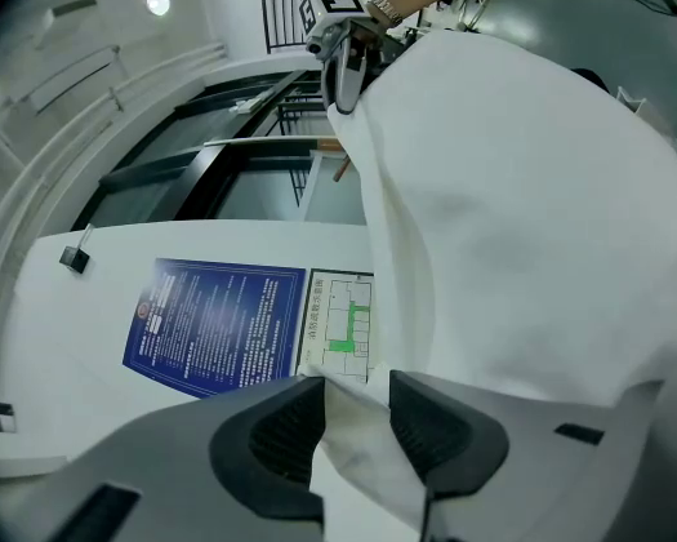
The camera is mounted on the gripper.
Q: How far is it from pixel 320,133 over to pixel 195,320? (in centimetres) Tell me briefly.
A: The distance of pixel 320,133 from pixel 195,320 is about 167.5 centimeters.
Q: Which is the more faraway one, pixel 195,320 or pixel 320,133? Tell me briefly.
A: When pixel 195,320 and pixel 320,133 are compared by camera distance, the farther is pixel 320,133.
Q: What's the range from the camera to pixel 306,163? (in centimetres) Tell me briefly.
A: Pixel 306,163 is at a depth of 132.2 centimeters.
